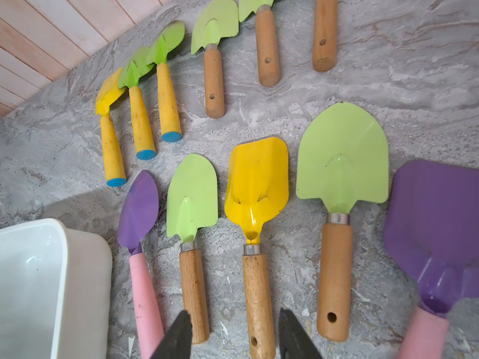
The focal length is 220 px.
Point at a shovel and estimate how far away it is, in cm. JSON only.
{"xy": [344, 155], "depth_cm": 19.5}
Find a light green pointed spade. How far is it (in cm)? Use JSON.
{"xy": [193, 201], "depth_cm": 25.0}
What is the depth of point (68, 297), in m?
0.224
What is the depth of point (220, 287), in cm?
23.1
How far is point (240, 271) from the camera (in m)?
0.226
